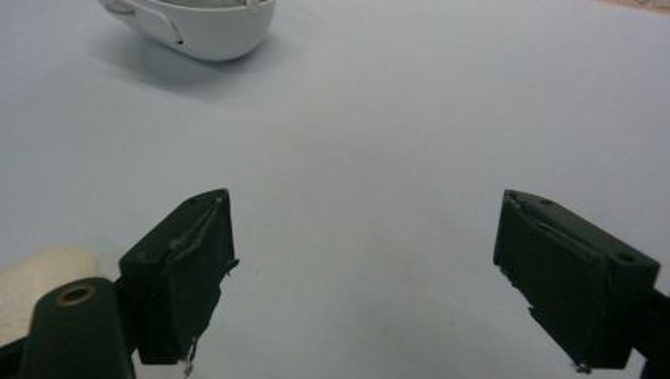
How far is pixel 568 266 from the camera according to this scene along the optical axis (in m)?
0.07

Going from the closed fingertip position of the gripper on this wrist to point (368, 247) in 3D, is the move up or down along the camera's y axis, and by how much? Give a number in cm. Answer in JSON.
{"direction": "down", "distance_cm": 2.3}

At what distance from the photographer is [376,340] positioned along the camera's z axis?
0.15 metres

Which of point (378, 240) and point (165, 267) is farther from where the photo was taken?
point (378, 240)

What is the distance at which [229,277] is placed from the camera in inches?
6.38

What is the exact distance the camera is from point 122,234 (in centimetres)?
17.4

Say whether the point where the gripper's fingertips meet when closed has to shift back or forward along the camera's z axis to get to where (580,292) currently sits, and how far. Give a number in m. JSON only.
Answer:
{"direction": "back", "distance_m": 0.045}

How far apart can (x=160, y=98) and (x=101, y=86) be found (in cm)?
4.8

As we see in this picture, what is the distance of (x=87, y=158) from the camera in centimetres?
20.3

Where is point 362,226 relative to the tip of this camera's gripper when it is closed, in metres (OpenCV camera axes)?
(0.006, 0.013, 0.067)

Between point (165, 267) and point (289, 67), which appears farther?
point (289, 67)

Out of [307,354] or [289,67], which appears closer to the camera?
[307,354]

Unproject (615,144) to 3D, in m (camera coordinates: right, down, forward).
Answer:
(0.178, -0.028, 0.216)

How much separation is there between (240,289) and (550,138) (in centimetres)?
20.6

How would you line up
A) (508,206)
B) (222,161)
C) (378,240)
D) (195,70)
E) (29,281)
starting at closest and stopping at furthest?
(508,206) < (29,281) < (378,240) < (222,161) < (195,70)

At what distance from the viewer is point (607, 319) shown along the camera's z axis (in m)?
0.06

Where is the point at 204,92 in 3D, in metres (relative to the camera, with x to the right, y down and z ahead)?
(-0.090, -0.067, 0.238)

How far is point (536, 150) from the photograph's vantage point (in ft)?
0.69

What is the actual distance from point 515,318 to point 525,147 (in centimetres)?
10.9

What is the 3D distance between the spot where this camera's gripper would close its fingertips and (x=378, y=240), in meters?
0.07

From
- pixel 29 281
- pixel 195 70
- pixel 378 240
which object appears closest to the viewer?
pixel 29 281

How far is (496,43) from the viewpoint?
0.28 meters

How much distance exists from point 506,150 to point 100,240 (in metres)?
0.23

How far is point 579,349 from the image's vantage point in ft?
0.22

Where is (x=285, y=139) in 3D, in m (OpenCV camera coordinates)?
(-0.030, -0.031, 0.213)

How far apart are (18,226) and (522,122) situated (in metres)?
0.30

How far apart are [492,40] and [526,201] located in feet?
0.80
